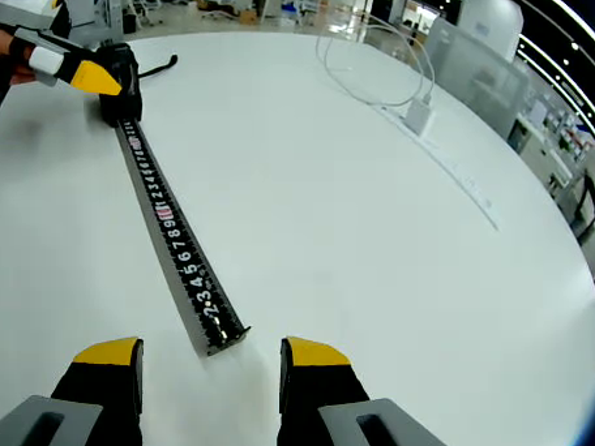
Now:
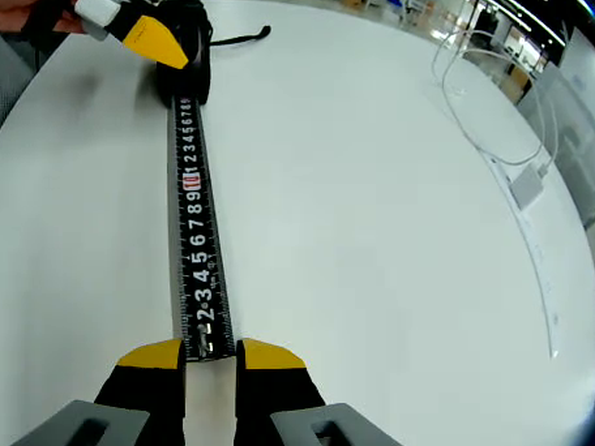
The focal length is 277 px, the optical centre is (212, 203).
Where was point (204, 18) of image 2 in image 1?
[132, 56]
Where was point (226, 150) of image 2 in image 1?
[167, 145]
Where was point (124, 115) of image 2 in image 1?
[82, 138]
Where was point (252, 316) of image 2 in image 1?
[218, 238]
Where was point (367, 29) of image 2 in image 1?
[263, 40]
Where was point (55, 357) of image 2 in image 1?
[75, 315]
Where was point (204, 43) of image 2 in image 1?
[135, 76]
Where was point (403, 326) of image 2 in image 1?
[336, 225]
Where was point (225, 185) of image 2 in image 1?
[172, 166]
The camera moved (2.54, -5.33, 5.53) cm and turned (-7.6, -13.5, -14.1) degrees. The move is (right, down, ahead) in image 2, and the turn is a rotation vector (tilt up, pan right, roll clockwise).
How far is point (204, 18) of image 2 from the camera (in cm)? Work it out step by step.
Match in image 1: (132, 56)
Lens distortion: too large to triangulate
Depth by eye ~ 19.6 cm
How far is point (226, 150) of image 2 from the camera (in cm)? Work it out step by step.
Match in image 1: (167, 145)
Lens distortion: small
With the camera's turn undone = (167, 145) rotated by (7.6, 13.5, 14.1) degrees = (252, 104)
Disparity in y = 104 - 150 = -46 px
Pixels from centre = 104 - 203 = -99 px
Depth = (focal length * move down - pixels from centre * move ahead) / disparity = (277 * (-5.33) - (-99) * 5.53) / (-46) = (-1476.41 - (-547.47)) / (-46) = -928.94 / (-46) = 20.2 cm
